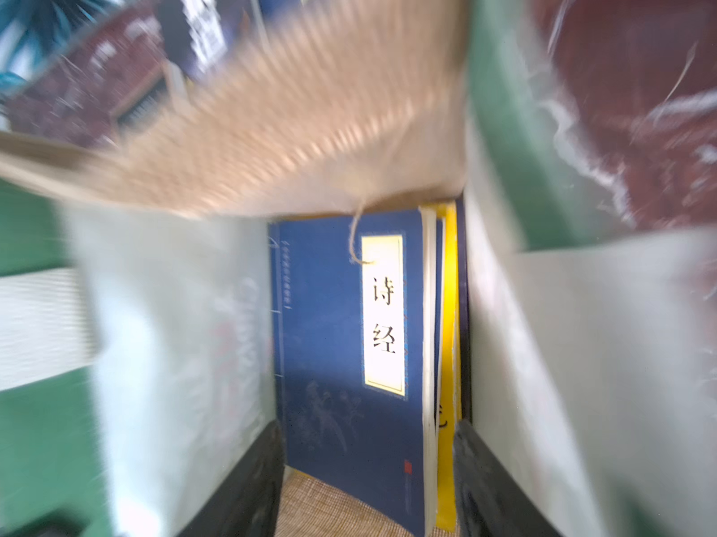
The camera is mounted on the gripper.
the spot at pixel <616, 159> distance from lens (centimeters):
22.1
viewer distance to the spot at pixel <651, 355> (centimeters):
22.0
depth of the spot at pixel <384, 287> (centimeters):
19.1
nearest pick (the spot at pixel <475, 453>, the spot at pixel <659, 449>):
spot at pixel <475, 453>
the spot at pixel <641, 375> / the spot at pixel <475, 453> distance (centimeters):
23.5
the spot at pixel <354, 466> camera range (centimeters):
20.9
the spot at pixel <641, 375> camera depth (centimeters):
22.3
